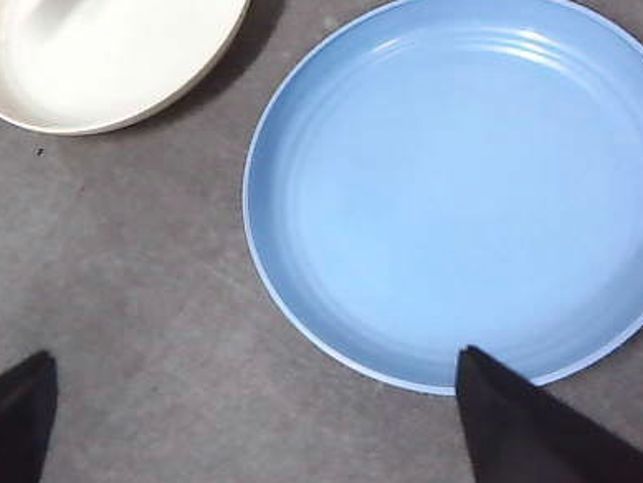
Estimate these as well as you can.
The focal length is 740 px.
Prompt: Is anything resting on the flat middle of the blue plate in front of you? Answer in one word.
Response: No

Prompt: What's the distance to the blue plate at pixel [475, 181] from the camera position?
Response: about 14.2 inches

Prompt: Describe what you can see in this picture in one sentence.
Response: A round blue plate and part of a cream-coloured dish sit on a mottled grey surface, with two dark gripper fingers showing at the bottom edge.

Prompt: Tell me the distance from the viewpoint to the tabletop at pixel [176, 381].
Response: about 14.5 inches

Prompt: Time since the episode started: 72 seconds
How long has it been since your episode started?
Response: It has been 72 seconds since the episode started.

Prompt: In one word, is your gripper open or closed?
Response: Open

